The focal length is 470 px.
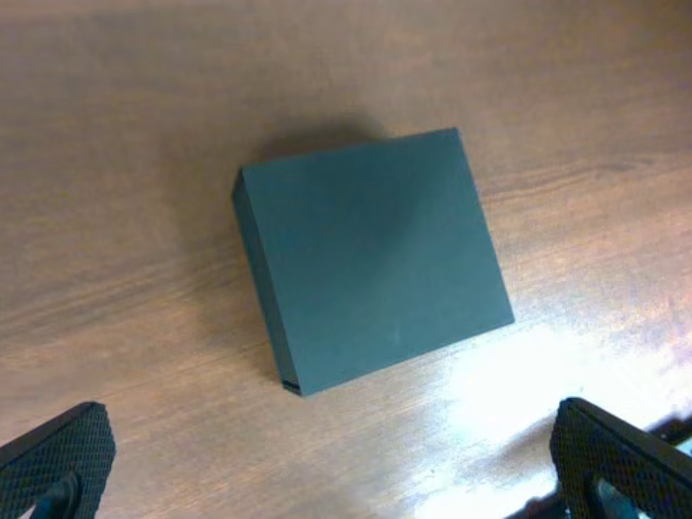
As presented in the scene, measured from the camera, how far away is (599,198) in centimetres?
58.4

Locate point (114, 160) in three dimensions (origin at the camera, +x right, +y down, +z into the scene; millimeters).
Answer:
(-204, -87, 407)

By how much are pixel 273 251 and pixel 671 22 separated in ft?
2.307

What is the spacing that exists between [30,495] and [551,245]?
56.1 cm

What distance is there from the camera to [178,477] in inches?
15.25

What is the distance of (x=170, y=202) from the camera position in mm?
417

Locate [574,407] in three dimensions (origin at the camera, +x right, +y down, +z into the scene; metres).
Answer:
(0.043, 0.028, 0.089)

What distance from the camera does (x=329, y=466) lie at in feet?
1.411

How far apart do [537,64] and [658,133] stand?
0.673 feet

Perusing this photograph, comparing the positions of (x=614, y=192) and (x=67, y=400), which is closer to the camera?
(x=67, y=400)

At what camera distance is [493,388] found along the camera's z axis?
0.497 m

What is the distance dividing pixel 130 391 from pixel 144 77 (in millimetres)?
281

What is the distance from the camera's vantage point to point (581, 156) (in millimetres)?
585

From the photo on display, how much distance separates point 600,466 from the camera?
0.081m

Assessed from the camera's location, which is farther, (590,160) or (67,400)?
(590,160)

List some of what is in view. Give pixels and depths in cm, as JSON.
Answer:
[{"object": "container", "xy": [369, 260], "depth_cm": 38.1}]

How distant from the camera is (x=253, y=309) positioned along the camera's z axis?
42.7cm

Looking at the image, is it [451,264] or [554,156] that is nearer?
[451,264]
